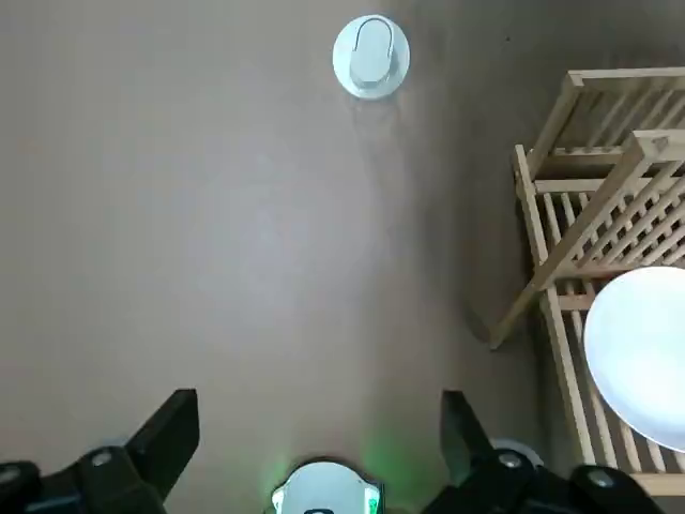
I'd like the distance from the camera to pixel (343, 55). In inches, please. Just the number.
12.3
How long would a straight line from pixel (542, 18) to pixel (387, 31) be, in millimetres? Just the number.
333
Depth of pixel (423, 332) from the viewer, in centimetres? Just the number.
63.7
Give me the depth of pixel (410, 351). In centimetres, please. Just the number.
64.7
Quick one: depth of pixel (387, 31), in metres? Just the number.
0.289
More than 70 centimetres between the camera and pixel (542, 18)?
No
